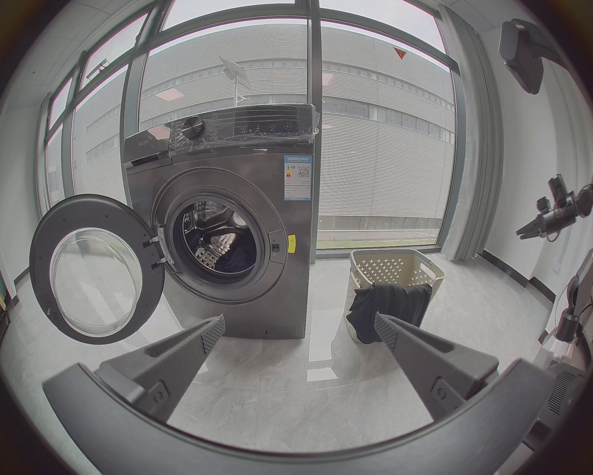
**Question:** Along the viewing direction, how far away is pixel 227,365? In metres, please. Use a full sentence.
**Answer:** Along the camera's viewing axis, pixel 227,365 is 0.502 metres out.

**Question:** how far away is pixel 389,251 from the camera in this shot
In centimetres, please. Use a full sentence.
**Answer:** In this image, the depth of pixel 389,251 is roughly 69.1 centimetres.

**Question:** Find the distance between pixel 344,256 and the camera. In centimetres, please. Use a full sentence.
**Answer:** Pixel 344,256 has a depth from the camera of 129.9 centimetres.

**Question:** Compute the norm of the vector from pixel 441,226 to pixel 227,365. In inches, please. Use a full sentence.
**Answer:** In the real scene, pixel 441,226 and pixel 227,365 are separated by 83.1 inches, point to point.

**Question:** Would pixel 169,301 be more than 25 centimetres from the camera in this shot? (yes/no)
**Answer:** yes

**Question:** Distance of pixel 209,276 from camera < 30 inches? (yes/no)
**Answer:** yes

